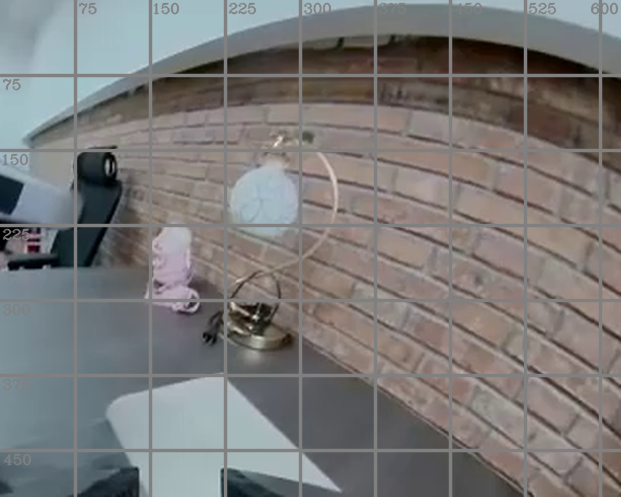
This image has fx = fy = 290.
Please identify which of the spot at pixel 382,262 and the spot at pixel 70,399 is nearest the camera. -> The spot at pixel 70,399.
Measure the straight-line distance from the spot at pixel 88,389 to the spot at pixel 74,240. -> 1036 mm.
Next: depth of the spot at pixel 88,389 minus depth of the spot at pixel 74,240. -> -721 mm.
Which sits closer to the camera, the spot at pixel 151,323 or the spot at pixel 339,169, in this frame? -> The spot at pixel 151,323.
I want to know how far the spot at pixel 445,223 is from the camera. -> 572 mm.
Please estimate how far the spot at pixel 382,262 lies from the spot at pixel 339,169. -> 218 mm.
